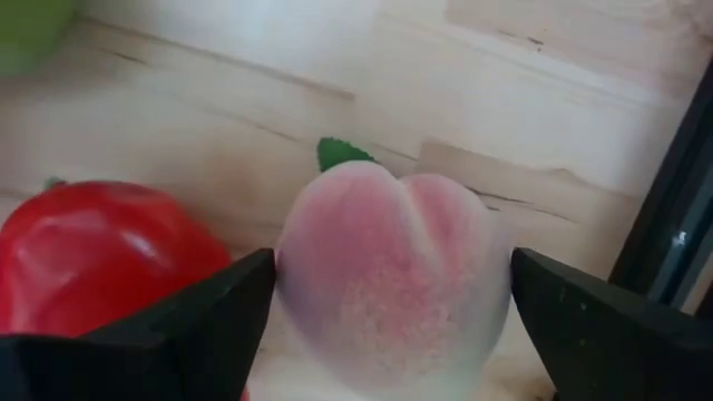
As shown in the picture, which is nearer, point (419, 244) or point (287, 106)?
point (419, 244)

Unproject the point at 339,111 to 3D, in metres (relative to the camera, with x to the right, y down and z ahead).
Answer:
(-0.007, -0.034, 0.134)

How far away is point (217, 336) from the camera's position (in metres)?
0.072

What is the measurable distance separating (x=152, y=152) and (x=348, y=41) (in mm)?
81

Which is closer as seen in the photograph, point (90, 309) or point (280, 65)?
point (90, 309)

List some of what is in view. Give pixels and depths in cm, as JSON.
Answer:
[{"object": "pink peach", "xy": [389, 267], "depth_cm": 10.1}]

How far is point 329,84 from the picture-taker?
13.1 centimetres

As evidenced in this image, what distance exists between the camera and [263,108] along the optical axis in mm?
131

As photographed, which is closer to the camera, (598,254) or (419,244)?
(419,244)

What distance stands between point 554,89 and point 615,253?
0.082 m

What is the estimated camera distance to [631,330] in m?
0.064

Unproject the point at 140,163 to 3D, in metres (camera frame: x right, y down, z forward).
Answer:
(-0.079, -0.014, 0.131)

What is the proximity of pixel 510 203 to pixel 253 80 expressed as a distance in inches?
4.44

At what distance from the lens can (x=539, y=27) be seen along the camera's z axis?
0.134m

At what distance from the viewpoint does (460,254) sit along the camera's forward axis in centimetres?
10.3

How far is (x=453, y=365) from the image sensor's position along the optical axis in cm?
10.1

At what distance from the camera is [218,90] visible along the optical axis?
127mm

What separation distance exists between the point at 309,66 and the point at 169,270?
0.266ft
